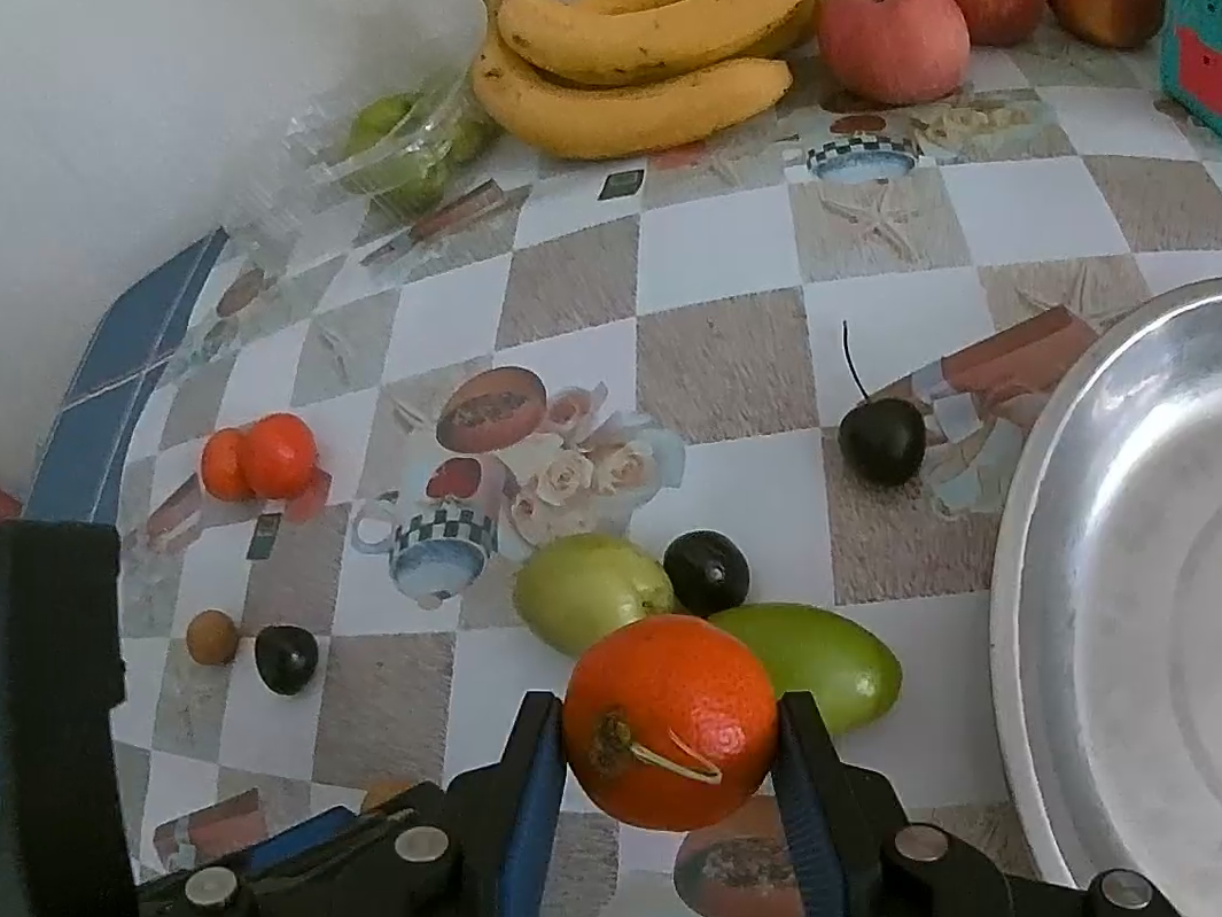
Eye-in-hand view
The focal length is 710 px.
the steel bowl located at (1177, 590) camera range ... 16.7 cm
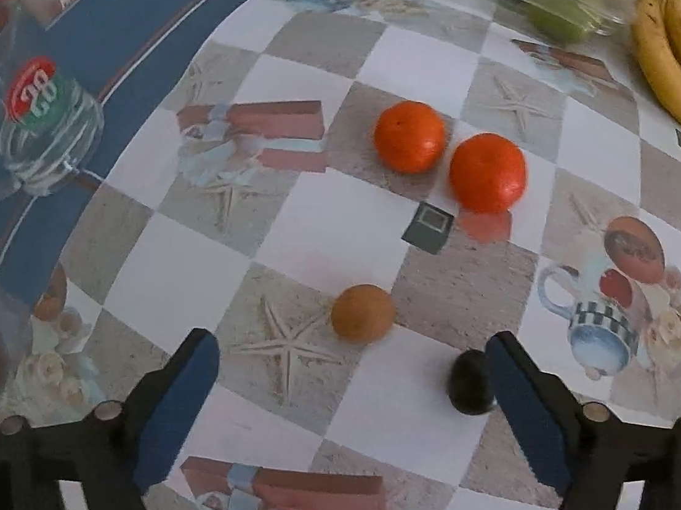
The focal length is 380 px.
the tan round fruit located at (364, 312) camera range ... 14.9 cm
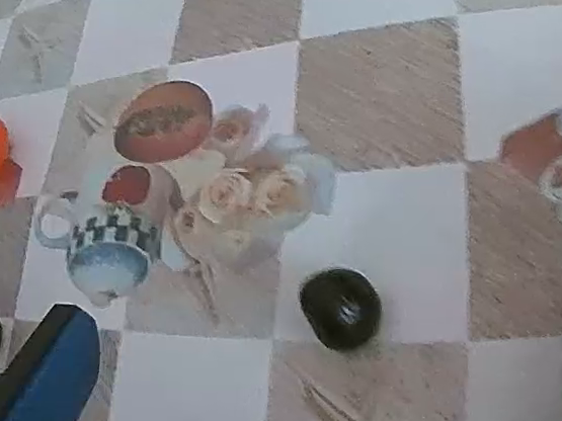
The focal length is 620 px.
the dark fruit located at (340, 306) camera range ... 18.1 cm
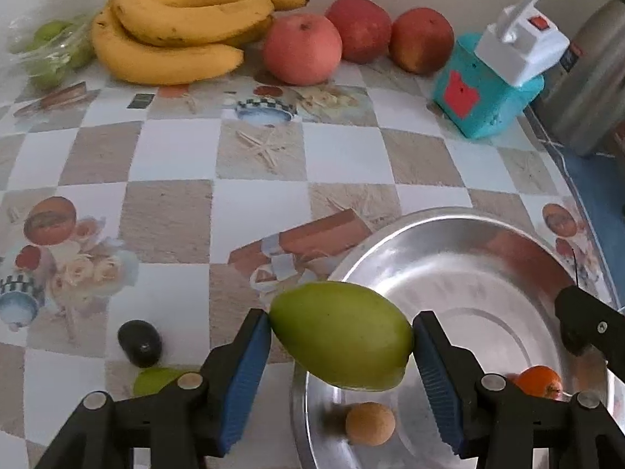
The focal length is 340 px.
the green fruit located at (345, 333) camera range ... 10.2 cm
